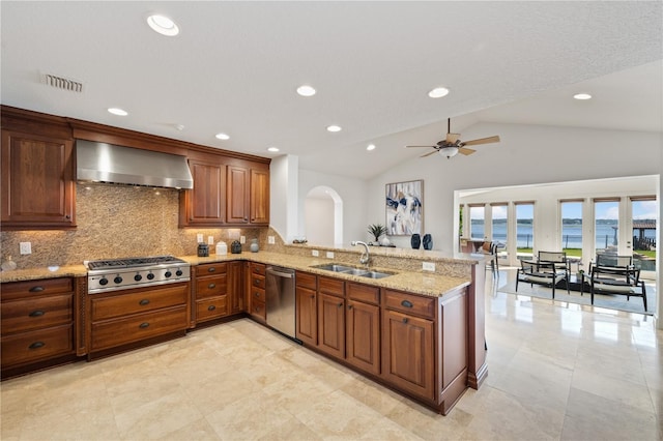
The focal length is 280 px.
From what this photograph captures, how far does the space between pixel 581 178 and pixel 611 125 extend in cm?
93

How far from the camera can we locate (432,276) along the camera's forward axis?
2.59 m

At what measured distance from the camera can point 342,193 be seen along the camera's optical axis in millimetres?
7664

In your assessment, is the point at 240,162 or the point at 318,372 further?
the point at 240,162

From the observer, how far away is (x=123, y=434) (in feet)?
6.11

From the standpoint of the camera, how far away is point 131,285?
3.00m

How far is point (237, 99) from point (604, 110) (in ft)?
15.2

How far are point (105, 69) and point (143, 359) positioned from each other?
2.66 meters

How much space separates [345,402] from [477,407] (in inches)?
39.7

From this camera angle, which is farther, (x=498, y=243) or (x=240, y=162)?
(x=498, y=243)

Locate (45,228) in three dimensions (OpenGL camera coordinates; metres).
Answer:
(-2.88, -0.08, -2.82)

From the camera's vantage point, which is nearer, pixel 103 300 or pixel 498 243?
pixel 103 300

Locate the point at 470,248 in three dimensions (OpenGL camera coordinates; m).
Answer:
(4.46, -0.91, -8.99)

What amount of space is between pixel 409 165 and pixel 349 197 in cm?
185

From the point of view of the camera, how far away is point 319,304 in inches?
114

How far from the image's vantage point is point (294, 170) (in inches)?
177

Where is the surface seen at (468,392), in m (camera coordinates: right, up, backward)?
(1.14, -1.44, -2.34)

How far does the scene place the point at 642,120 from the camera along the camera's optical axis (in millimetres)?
3768

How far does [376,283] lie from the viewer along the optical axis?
2371 millimetres

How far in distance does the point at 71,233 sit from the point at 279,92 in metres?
2.95

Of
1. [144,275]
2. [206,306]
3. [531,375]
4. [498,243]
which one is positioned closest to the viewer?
[531,375]

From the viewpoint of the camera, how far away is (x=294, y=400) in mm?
2229

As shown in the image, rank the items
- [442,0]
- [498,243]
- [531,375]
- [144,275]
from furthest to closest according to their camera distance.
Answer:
1. [498,243]
2. [144,275]
3. [531,375]
4. [442,0]
